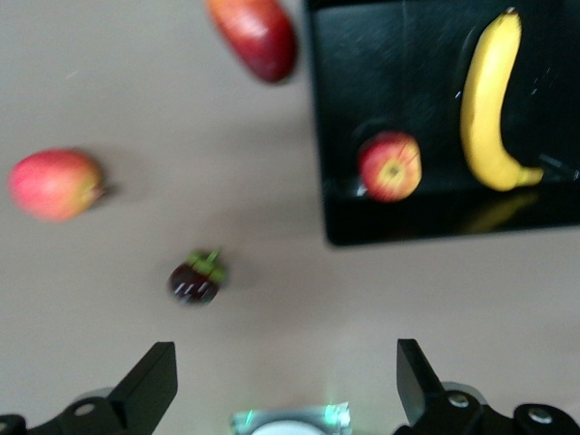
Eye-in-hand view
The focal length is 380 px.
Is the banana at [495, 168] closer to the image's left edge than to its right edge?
No.
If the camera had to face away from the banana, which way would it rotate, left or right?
Left.
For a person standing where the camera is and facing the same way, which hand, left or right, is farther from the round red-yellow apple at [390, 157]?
Left.
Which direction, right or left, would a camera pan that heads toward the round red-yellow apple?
Right.
